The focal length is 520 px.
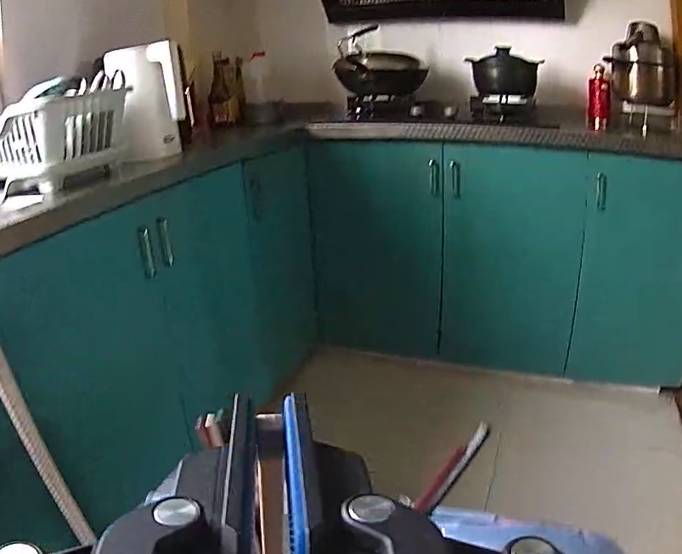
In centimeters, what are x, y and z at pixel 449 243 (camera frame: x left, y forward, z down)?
(-32.4, 153.2, -10.0)

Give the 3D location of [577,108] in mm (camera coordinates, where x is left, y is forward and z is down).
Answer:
(-877, 1698, -604)

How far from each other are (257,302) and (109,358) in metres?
0.560

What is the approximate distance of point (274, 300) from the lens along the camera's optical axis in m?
1.476

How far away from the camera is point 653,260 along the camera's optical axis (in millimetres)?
1324

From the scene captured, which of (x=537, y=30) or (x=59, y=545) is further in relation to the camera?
(x=537, y=30)

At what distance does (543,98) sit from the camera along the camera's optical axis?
5.669ft

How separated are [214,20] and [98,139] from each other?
1.161 m

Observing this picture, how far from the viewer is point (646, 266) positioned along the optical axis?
1.338 metres

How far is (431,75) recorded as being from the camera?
1.828 metres

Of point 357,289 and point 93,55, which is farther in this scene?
point 357,289

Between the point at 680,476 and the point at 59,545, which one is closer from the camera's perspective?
the point at 59,545

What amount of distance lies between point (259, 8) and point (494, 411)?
1727 mm

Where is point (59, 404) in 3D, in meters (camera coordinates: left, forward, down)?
(0.460, 0.757, 0.214)

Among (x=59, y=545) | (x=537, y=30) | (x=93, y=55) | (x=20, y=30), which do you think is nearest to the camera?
(x=59, y=545)

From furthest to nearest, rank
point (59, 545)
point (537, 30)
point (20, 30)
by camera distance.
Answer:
point (537, 30)
point (20, 30)
point (59, 545)

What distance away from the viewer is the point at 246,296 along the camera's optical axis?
1.329 m

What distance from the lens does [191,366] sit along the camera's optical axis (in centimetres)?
111.7

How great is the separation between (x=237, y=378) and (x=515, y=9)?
151.2 centimetres

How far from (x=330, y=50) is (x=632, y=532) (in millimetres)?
1874

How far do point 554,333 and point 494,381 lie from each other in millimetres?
248

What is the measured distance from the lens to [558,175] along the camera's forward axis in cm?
134.3

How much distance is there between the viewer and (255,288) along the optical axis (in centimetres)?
135.9
